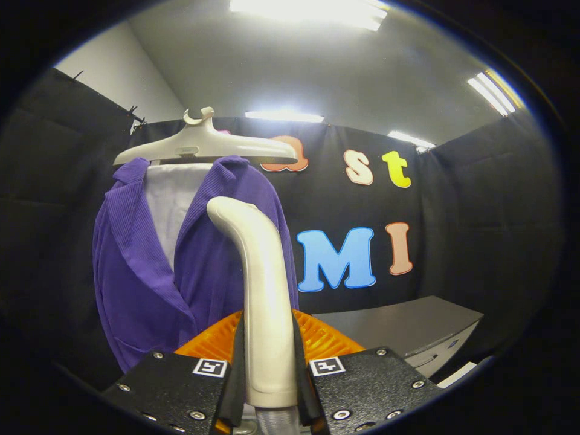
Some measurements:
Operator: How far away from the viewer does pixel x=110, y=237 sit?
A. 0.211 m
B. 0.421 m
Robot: A. 0.211 m
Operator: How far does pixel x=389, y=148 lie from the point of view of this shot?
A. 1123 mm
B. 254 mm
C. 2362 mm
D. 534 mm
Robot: A. 1123 mm
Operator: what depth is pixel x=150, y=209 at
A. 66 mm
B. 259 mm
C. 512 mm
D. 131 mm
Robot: B. 259 mm
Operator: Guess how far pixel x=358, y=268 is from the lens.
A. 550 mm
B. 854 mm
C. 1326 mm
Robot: B. 854 mm
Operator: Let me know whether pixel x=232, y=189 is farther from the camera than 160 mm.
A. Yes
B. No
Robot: A. Yes
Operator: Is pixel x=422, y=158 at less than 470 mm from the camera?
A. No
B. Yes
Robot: A. No
